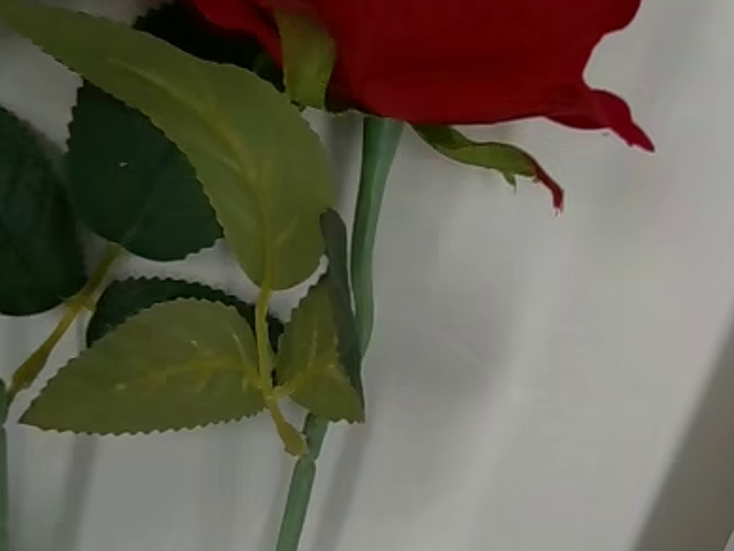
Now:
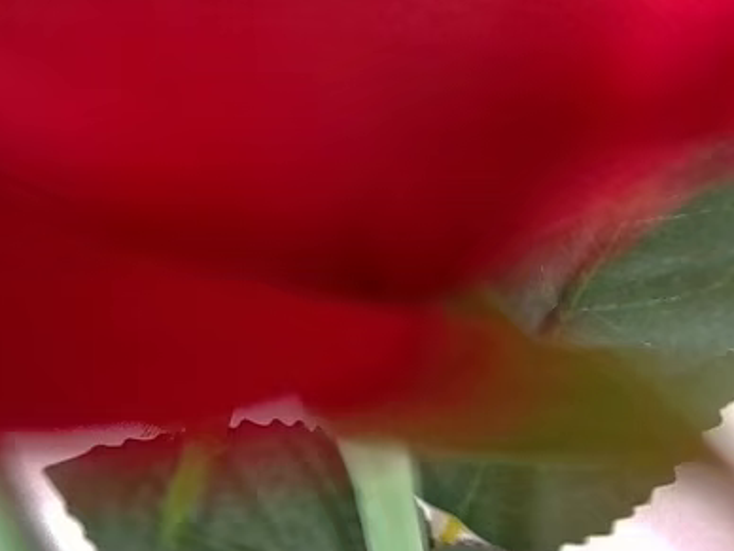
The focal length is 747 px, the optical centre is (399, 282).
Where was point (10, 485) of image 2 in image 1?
out of view
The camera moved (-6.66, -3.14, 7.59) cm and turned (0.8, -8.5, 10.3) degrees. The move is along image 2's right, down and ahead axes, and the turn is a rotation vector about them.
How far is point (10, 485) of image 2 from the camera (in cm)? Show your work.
In image 1: out of view, so can't triangulate
Depth ≈ 11.4 cm
